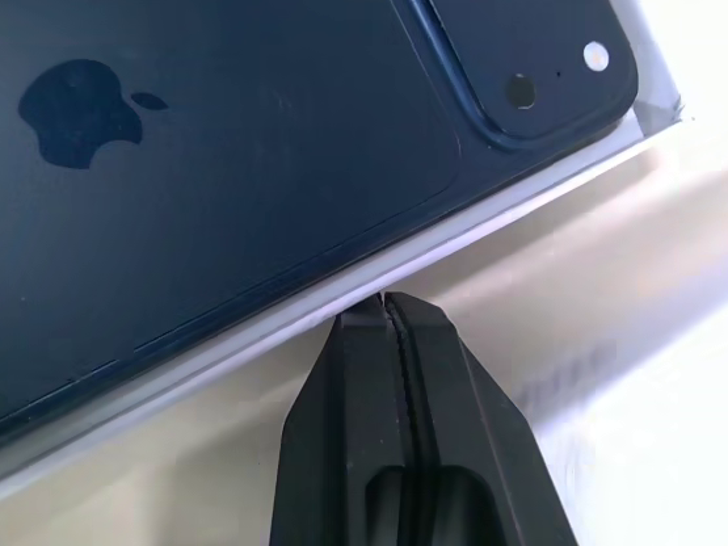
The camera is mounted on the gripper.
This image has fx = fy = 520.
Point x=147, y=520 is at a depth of ten centimetres.
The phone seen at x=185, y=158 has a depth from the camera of eight centimetres.
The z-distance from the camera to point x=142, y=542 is ten centimetres.
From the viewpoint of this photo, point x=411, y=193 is nine centimetres away.
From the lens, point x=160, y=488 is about ten centimetres away.
